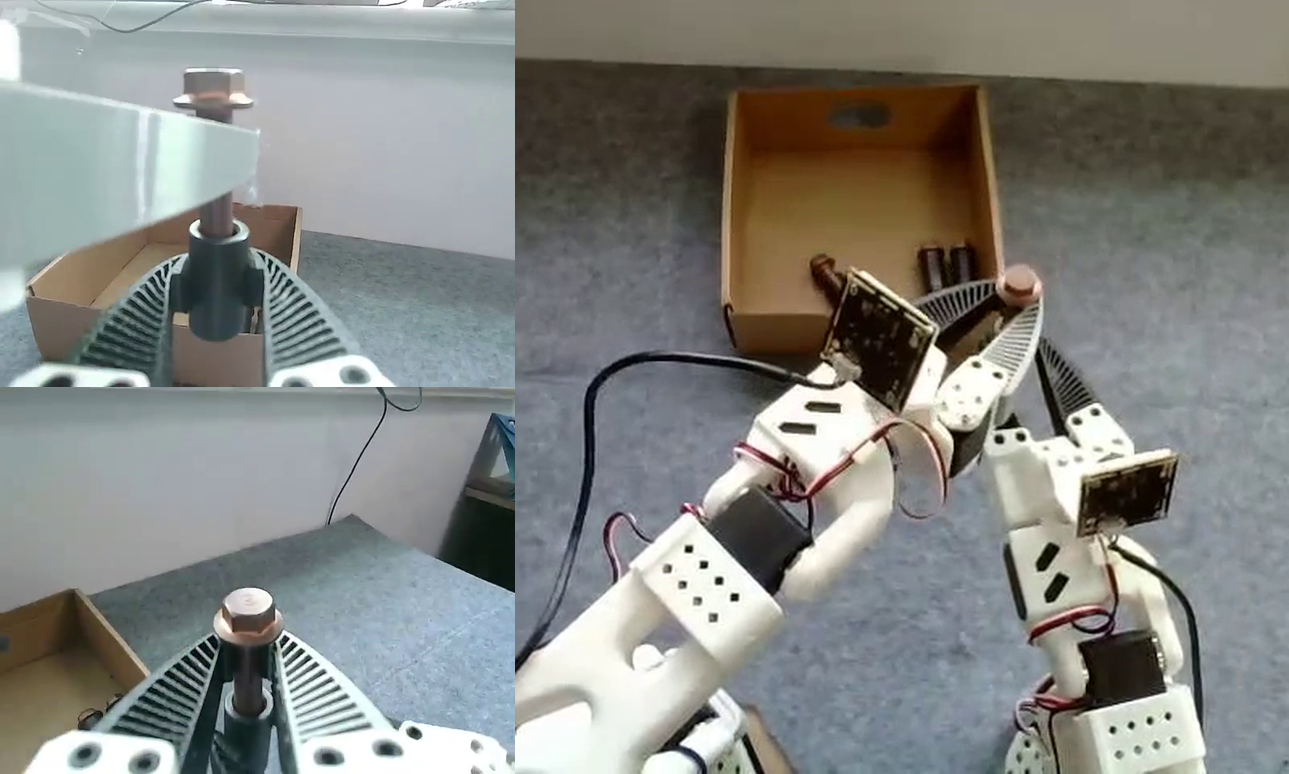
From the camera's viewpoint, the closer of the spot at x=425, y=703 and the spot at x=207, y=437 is the spot at x=425, y=703.
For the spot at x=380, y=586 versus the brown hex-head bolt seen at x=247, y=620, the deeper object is the spot at x=380, y=586.
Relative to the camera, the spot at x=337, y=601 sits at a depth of 41.2 cm.
